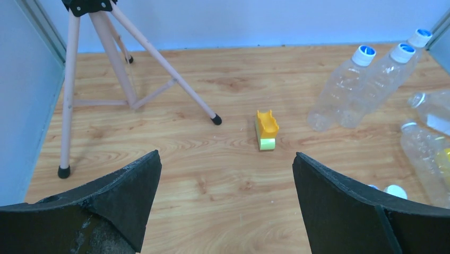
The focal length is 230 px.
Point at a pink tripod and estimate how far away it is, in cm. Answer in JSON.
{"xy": [117, 53], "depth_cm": 39.1}
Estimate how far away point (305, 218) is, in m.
0.13
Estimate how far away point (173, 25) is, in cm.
63.2
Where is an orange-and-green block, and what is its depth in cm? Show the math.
Location: (266, 129)
Edge pixels: (266, 112), (268, 150)
Size in pixels = √((268 − 266)² + (150 − 112)²) = 38 px
True size ≈ 8.4 cm
Distance = focal length × true size ÷ size in pixels = 230 × 8.4 ÷ 38 = 50.8 cm
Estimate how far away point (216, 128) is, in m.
0.53
